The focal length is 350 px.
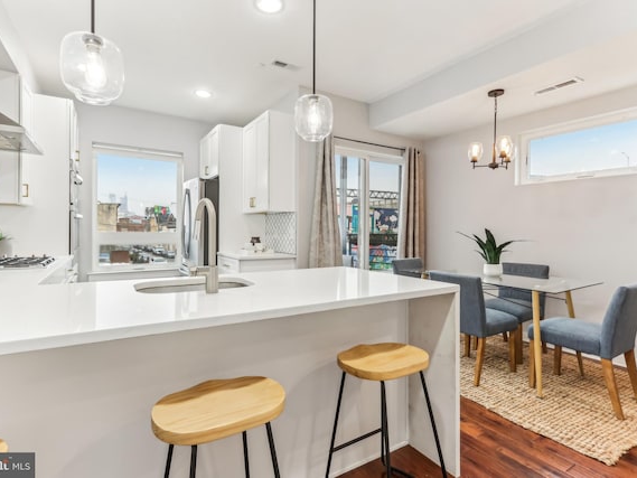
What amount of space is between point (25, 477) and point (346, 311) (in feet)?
4.19

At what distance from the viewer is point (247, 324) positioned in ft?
4.87

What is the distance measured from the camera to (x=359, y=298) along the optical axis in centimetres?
138

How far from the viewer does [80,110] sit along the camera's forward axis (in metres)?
4.09

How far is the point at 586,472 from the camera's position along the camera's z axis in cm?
176

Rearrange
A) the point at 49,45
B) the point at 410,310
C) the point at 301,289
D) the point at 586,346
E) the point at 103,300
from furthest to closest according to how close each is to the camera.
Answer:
1. the point at 49,45
2. the point at 586,346
3. the point at 410,310
4. the point at 301,289
5. the point at 103,300

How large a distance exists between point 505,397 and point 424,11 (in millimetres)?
2817

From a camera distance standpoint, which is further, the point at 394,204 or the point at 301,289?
the point at 394,204

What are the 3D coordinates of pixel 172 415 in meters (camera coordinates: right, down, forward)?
(-0.42, 0.52, 1.02)

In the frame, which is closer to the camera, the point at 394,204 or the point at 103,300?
the point at 103,300

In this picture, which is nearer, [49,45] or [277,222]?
[49,45]

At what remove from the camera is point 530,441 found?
203cm

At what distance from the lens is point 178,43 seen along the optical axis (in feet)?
9.52

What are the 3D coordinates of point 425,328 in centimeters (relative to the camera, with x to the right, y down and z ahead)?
(57, 48, 187)

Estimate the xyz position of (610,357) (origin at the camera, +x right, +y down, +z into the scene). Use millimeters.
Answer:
(1847, 751, 2242)

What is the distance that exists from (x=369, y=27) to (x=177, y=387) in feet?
9.04

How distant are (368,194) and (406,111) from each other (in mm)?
1134

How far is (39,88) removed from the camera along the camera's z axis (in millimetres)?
3722

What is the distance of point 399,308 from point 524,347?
243 centimetres

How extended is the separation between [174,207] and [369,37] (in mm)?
3409

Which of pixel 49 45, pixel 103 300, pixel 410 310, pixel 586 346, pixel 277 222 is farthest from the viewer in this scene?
pixel 277 222

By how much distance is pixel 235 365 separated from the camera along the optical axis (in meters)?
1.45

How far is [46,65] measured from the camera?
329cm
